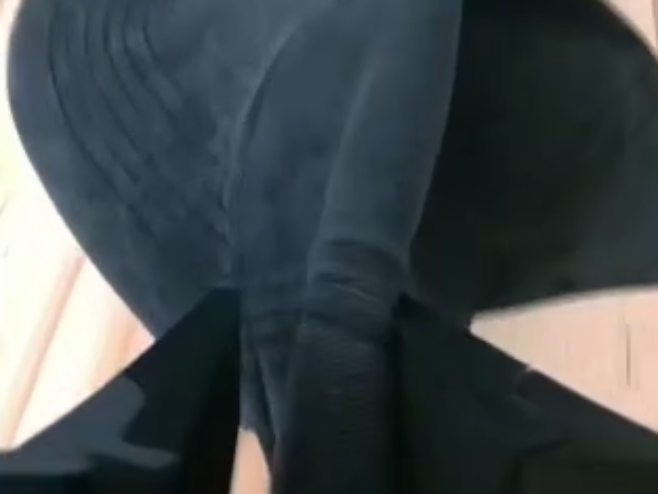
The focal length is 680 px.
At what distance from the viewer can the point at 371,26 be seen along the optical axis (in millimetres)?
130

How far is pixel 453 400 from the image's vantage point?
75mm

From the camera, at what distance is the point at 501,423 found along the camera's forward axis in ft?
0.22

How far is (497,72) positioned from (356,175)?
5.9cm

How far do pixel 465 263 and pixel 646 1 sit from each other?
30.4 centimetres

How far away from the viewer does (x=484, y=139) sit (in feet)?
0.48

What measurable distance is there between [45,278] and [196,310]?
9.67 inches

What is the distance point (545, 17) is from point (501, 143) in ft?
0.10

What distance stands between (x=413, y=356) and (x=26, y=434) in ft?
0.82

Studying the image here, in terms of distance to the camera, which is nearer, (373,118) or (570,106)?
(373,118)

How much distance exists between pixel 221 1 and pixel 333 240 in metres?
0.08

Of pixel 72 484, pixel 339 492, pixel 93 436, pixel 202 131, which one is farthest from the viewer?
pixel 202 131

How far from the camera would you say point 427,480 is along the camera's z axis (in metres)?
0.08

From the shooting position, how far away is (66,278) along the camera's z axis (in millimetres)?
312

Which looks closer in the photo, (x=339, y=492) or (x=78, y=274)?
(x=339, y=492)

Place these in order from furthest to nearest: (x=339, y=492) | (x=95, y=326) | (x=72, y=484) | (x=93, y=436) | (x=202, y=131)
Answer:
1. (x=95, y=326)
2. (x=202, y=131)
3. (x=339, y=492)
4. (x=93, y=436)
5. (x=72, y=484)

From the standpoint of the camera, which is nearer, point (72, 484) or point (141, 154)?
point (72, 484)

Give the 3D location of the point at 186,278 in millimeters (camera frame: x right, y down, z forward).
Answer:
(-29, 6, 138)

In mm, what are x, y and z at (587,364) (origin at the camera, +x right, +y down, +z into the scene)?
(104, 48, 296)

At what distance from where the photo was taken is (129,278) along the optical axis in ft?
0.47

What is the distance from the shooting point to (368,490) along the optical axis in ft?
0.30

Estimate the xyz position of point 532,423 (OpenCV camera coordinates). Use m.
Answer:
(0.019, 0.016, 0.067)

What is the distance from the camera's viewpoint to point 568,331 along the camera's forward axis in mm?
302
